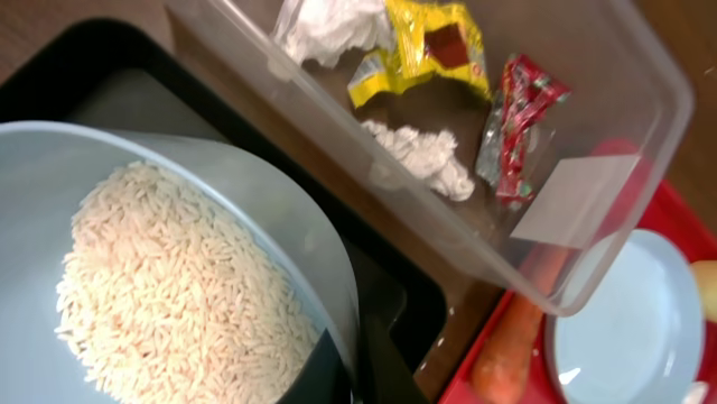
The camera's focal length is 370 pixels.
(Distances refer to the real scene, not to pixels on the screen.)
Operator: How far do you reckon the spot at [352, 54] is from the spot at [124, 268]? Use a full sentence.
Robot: The segment joining the spot at [352, 54] and the spot at [124, 268] has a length of 20.9 cm.
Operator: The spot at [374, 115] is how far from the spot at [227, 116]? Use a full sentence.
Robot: The straight-line distance between the spot at [227, 116] and the spot at [374, 115] is 10.8 cm.
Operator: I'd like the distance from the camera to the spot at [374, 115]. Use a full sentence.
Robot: From the viewpoint of this photo, the spot at [374, 115] is 27.0 cm away.
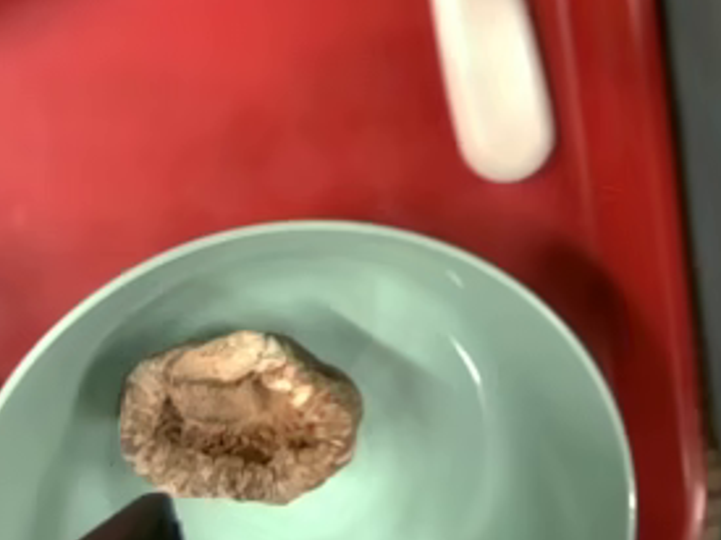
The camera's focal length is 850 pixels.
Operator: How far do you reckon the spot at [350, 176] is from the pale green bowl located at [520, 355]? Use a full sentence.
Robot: The segment joining the spot at [350, 176] and the pale green bowl located at [520, 355] has a length of 5.3 cm.
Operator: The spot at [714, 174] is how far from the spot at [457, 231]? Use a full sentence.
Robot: The straight-line distance between the spot at [457, 231] and the spot at [714, 174] is 5.8 cm.
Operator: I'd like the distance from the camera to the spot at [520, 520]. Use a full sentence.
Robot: From the viewpoint of this photo, the spot at [520, 520] is 19.1 cm away.
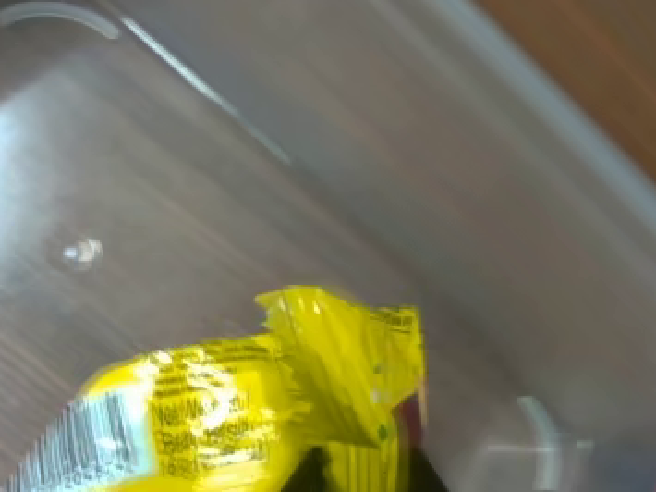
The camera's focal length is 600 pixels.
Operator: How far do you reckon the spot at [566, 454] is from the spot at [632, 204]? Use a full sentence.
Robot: The segment joining the spot at [566, 454] and the spot at [632, 204] has a length of 12.6 cm.
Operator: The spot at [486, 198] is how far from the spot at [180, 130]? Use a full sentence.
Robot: The straight-line distance between the spot at [180, 130] and the spot at [486, 198] is 11.6 cm.
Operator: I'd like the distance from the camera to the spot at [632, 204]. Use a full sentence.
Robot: From the viewpoint of this photo, the spot at [632, 204] is 17.3 cm away.
